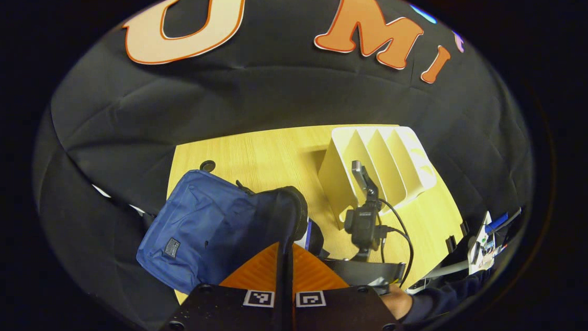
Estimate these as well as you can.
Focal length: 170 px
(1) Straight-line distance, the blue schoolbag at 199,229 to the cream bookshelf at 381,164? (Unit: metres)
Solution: They're about 0.510 m apart.
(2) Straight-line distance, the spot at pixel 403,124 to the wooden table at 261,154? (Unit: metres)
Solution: They're about 0.810 m apart.
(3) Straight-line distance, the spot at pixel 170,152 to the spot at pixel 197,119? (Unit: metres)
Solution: They're about 0.215 m apart.
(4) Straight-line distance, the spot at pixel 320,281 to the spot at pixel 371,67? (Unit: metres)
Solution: They're about 0.561 m apart.
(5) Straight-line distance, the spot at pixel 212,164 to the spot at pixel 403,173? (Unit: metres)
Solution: They're about 0.618 m apart.
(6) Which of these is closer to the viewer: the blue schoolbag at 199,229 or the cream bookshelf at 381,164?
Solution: The blue schoolbag is nearer.
